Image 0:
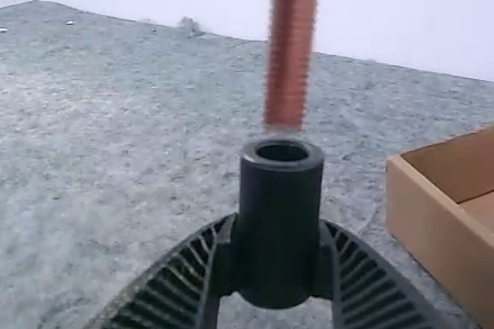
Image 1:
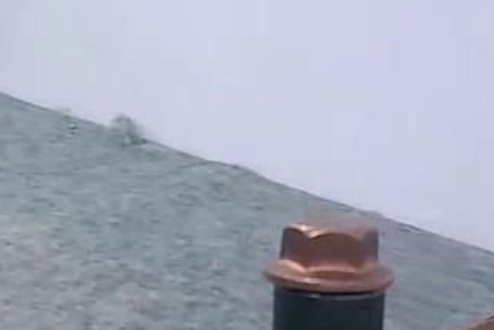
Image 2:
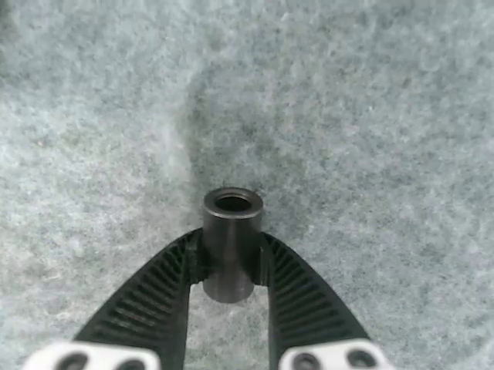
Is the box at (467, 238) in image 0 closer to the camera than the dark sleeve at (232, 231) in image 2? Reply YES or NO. NO
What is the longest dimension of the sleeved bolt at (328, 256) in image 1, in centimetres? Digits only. 1.7
